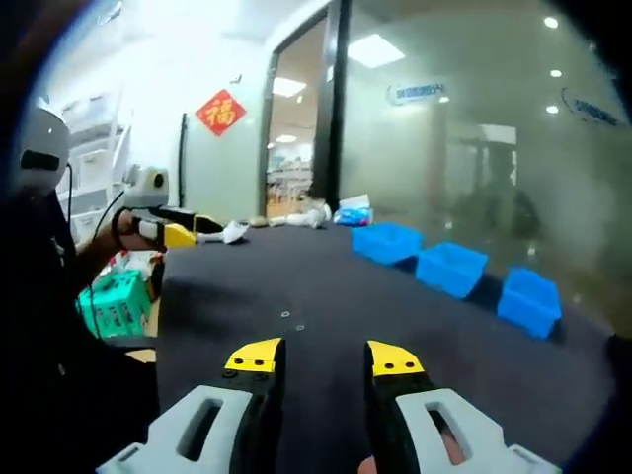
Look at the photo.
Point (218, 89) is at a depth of 121.5 cm.
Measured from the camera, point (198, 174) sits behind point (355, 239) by 91.4 cm.
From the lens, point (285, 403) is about 13.3 cm away.
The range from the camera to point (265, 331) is 21.9 cm.
